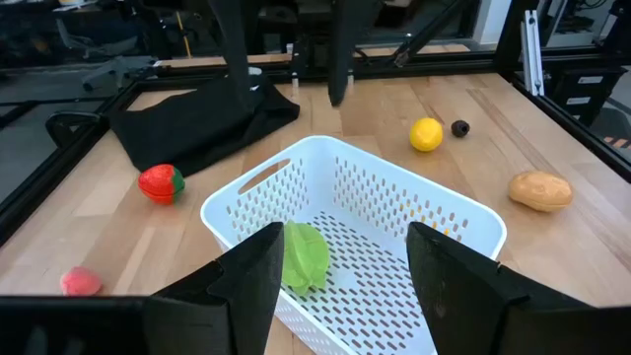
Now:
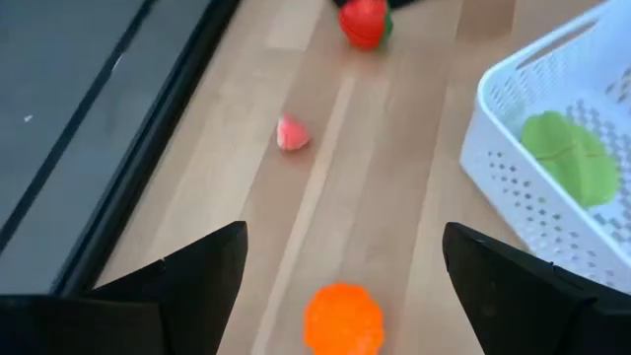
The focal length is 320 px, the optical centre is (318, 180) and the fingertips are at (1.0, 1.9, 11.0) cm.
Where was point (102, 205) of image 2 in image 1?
out of view
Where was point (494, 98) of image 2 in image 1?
[236, 217]
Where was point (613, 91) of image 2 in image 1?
[337, 200]
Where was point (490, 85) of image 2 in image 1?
[220, 206]
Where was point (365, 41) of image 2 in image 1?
[160, 197]
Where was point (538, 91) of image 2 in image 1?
[282, 208]
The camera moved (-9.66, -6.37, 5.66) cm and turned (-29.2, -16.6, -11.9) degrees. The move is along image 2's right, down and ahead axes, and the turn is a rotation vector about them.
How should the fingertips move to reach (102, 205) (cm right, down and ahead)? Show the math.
In image 1: out of view, so can't triangulate
Depth ≈ 26.5 cm
Right of the camera ≈ -18.1 cm
Down from the camera ≈ 2.1 cm
Offset = (right, down, depth) - fingertips = (-18.1, 2.1, 26.5) - (1.0, 1.9, 11.0) = (-19.1, 0.2, 15.5) cm
Would the fingertips close on that exact spot? no
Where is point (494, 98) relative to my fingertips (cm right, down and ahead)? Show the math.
In image 1: (236, 217)
Lens distortion: small
Corrected for the turn = (236, 217) rotated by (29.2, 16.6, 11.9) degrees = (341, 39)
Disparity in x = 341 - 494 = -153 px
Pixels from centre = 341 - 318 = 23 px
Depth = (focal length · move right - pixels from centre · move ahead) / disparity = (320 · (-9.66) - 23 · 5.66) / (-153) = (-3091.2 - 130.18) / (-153) = -3221.38 / (-153) = 21.1 cm
Right of the camera ≈ 11.8 cm
Down from the camera ≈ -5.5 cm
Offset = (right, down, depth) - fingertips = (11.8, -5.5, 21.1) - (1.0, 1.9, 11.0) = (10.8, -7.4, 10.1) cm
Would the fingertips close on that exact spot? no
